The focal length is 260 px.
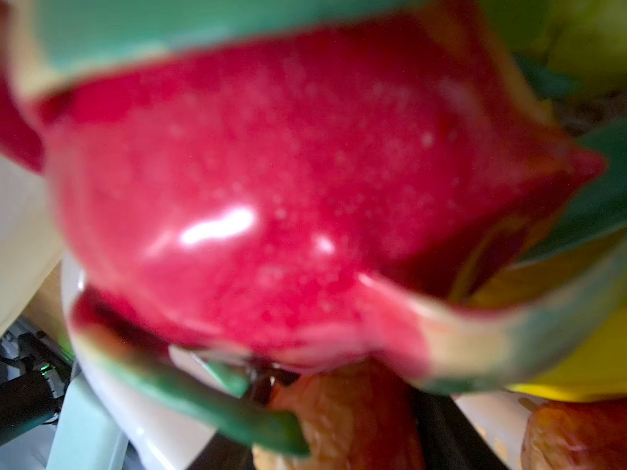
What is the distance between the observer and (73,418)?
286 mm

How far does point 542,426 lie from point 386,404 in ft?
0.276

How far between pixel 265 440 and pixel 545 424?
11.5cm

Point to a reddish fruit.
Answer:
[345, 415]

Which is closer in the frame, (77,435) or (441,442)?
(441,442)

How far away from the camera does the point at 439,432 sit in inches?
2.33

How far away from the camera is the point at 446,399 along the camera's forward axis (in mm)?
67

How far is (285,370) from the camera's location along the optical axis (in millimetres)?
65

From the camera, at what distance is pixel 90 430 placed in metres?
0.280

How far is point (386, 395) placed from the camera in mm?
69

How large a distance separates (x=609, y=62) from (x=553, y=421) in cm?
11.8

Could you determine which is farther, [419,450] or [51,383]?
[51,383]

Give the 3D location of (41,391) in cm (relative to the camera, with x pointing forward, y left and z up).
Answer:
(36.5, 33.0, -17.9)

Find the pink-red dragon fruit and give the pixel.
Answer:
(262,195)

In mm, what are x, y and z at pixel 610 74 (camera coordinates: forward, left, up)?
(62, -81, 41)

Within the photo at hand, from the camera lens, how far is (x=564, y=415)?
0.300 ft

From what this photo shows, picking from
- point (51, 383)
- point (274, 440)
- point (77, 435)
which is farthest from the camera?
point (51, 383)

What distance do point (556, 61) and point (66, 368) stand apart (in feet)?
1.775

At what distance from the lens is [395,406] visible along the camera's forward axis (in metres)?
0.068
